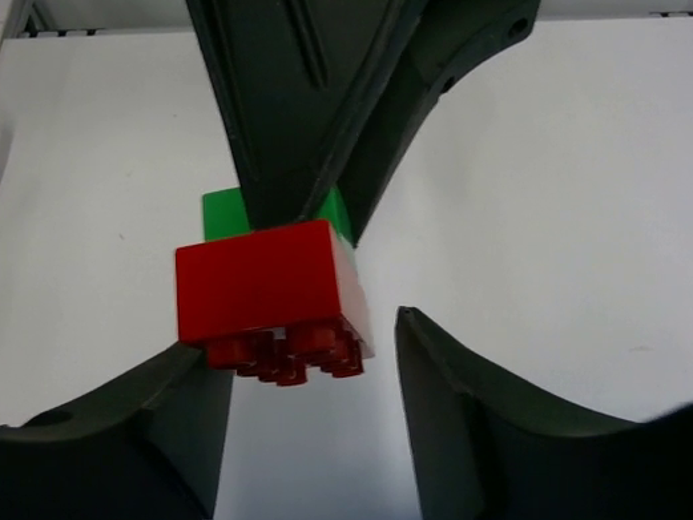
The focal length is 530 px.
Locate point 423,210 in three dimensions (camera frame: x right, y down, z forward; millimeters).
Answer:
(61, -39, 416)

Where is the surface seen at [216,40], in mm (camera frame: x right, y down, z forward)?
(-30, -51, 118)

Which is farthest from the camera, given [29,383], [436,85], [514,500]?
[29,383]

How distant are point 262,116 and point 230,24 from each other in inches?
1.03

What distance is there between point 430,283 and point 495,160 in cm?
13.2

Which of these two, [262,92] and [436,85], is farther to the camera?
[436,85]

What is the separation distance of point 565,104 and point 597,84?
4.4 centimetres

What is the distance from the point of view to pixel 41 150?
1.400 ft

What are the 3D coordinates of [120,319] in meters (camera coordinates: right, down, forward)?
(-0.160, 0.042, 0.363)

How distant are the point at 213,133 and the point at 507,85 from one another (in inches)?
10.64

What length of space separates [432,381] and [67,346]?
0.322 m

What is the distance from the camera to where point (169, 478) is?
0.294ft

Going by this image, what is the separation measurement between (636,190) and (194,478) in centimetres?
43.6

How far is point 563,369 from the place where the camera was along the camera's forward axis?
0.363 meters

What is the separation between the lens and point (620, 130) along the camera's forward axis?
1.520 feet

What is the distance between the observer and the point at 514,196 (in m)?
0.427

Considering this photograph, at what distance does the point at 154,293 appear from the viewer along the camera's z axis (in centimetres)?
37.3

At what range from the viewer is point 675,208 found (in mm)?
429

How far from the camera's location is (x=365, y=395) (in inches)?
13.70

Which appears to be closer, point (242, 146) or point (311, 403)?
point (242, 146)

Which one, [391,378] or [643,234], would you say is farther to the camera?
[643,234]

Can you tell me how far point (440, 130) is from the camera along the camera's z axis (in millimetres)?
454

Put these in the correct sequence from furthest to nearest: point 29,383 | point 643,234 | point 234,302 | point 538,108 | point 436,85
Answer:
point 538,108 > point 643,234 > point 29,383 > point 436,85 > point 234,302
